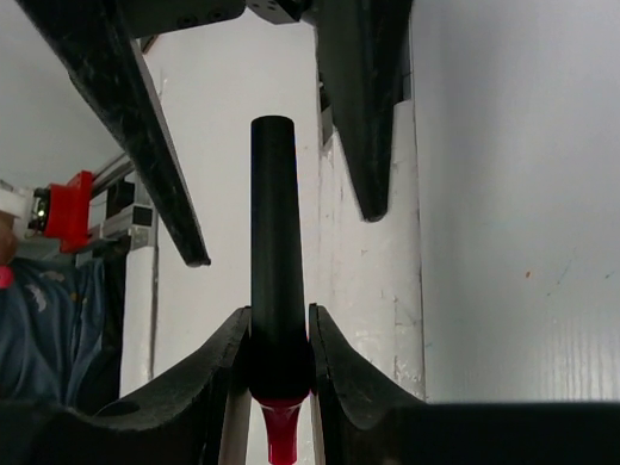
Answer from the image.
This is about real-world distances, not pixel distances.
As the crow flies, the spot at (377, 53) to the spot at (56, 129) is 1191 millimetres.
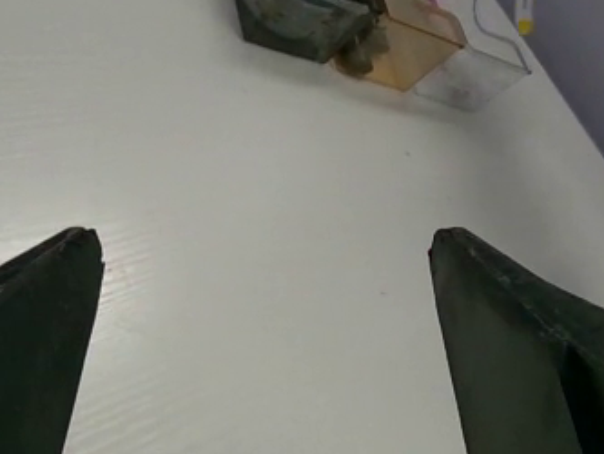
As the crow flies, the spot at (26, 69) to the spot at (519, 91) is 490 millimetres.
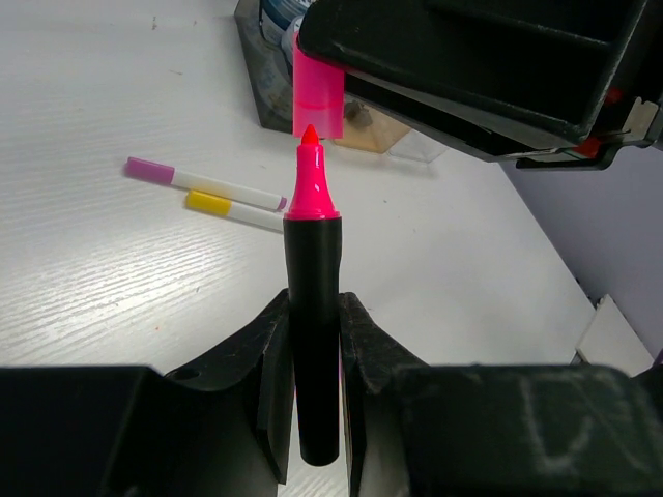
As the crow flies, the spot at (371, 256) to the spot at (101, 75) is 263 millimetres.
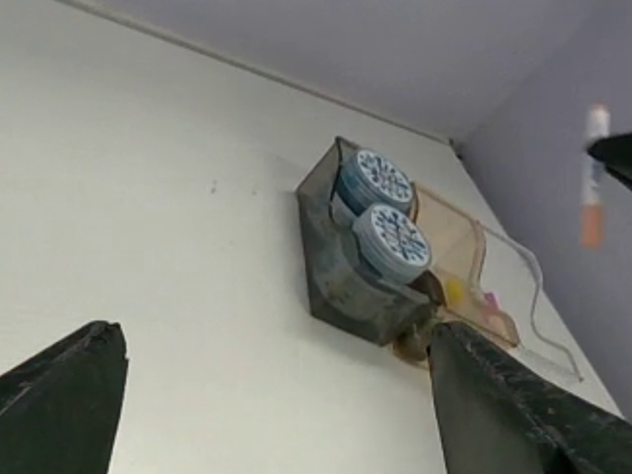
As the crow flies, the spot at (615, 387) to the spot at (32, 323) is 684 millimetres.
